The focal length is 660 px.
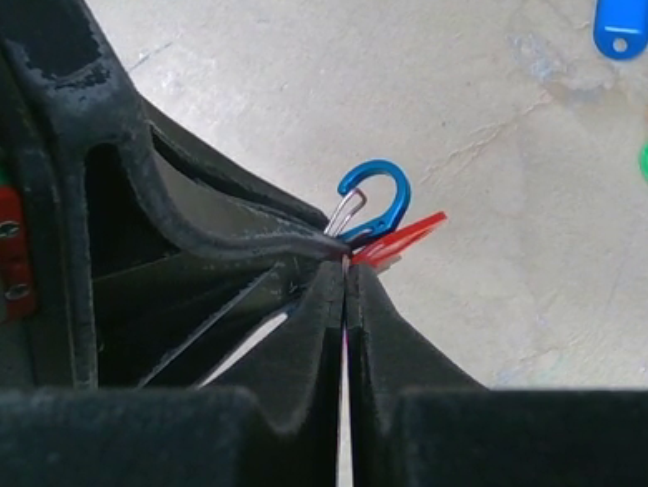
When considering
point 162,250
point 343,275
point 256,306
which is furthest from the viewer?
point 256,306

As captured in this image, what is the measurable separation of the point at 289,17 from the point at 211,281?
0.551 feet

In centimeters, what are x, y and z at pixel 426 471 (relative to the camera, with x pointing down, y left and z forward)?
(1.1, -0.5, 3.3)

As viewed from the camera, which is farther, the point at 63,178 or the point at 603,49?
the point at 603,49

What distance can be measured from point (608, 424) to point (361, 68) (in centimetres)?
24.8

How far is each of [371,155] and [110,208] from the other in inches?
7.55

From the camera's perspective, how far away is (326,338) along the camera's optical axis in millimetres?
99

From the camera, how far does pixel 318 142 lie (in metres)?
0.272

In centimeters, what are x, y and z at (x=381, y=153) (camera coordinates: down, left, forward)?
(-3.7, -2.4, 26.9)

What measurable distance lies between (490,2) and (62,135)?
0.772ft

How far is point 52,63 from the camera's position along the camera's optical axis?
64mm

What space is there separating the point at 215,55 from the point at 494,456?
26.4 centimetres

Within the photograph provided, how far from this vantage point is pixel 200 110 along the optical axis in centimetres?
27.7

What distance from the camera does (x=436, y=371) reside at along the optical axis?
8.4cm

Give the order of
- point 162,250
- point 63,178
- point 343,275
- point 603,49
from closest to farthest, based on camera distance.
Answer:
point 63,178 < point 162,250 < point 343,275 < point 603,49

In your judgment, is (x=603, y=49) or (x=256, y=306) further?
(x=603, y=49)

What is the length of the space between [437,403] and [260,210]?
0.108 m

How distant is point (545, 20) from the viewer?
257 millimetres

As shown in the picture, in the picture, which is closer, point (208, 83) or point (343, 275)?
point (343, 275)

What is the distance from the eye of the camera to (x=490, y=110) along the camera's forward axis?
0.862 ft

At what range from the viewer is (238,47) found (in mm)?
273

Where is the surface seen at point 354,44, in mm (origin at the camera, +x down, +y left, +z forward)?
(-83, -13, 267)

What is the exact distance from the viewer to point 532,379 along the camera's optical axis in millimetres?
269
